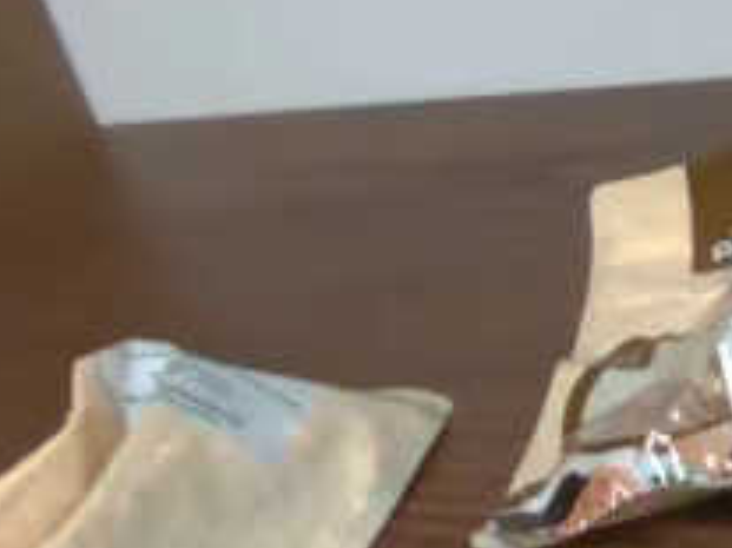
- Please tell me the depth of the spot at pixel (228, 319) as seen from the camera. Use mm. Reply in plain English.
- Looks like 537 mm.
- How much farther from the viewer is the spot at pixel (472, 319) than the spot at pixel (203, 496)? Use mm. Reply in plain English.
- Around 101 mm, I think.
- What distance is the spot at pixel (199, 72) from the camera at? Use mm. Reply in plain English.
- Its depth is about 757 mm.
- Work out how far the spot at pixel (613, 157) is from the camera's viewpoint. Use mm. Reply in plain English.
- 566 mm.
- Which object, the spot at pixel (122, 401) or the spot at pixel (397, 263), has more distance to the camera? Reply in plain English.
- The spot at pixel (397, 263), it's more distant.
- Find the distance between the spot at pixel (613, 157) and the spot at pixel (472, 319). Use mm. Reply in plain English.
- Estimated: 142 mm.
